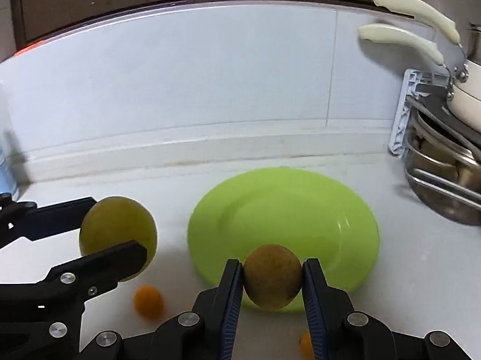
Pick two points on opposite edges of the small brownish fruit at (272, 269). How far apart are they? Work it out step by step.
Physical size: about 3.0 cm
Endpoints: (272, 243), (273, 311)
Size in pixels = sqrt((273 - 272)^2 + (311 - 243)^2) = 68 px
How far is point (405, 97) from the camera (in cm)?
39.6
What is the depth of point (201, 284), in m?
0.274
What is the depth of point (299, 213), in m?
0.355
